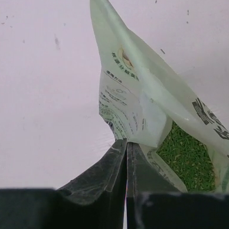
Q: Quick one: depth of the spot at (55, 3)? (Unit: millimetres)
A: 508 mm
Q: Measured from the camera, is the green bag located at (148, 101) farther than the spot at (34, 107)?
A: No
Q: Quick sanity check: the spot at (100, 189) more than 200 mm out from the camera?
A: No
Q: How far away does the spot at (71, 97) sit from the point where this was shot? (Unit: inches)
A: 18.0 in
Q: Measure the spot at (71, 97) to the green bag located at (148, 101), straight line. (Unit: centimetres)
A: 32.4 cm
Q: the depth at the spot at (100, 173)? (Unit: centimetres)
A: 9.4 cm
